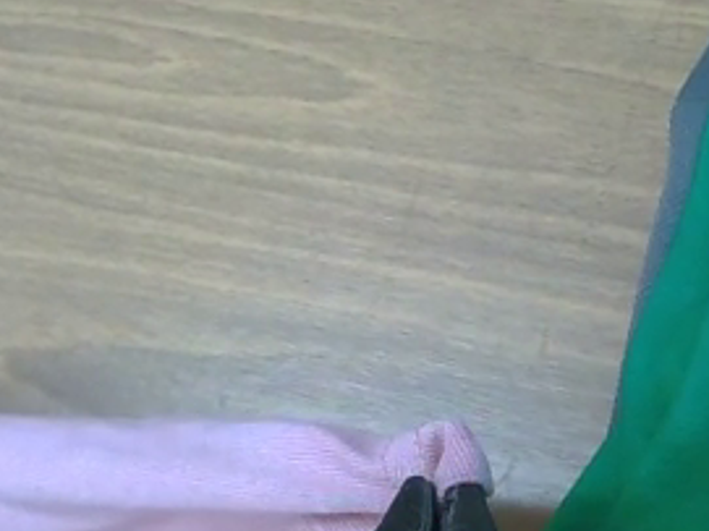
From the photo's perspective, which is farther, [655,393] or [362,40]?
[362,40]

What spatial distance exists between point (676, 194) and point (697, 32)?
0.074m

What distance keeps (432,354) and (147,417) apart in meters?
0.081

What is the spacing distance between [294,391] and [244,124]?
3.13 inches

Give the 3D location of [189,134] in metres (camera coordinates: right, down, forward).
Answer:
(-0.045, -0.036, 0.302)

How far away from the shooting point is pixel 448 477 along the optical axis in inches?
6.25

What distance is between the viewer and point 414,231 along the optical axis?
261 millimetres

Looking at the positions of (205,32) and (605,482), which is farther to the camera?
(205,32)

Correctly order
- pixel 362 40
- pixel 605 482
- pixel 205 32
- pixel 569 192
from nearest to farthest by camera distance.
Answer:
pixel 605 482 → pixel 569 192 → pixel 362 40 → pixel 205 32

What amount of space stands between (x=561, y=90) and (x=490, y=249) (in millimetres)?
44

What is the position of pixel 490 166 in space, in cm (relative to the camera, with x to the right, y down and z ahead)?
(3.4, -2.4, 25.7)

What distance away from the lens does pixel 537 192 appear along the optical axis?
249mm

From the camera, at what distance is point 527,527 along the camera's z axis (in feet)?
0.734

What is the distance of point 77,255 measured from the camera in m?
0.306

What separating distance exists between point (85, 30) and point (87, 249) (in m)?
0.073

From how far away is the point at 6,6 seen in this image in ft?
1.154

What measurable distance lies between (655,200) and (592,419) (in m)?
0.054

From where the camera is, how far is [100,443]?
9.67 inches

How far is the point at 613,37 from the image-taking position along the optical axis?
0.254m

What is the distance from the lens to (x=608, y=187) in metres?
0.242

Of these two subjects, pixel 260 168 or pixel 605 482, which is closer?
pixel 605 482

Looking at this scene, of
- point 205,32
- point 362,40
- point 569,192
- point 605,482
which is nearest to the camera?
point 605,482

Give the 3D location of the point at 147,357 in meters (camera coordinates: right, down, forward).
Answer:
(-0.055, 0.025, 0.284)
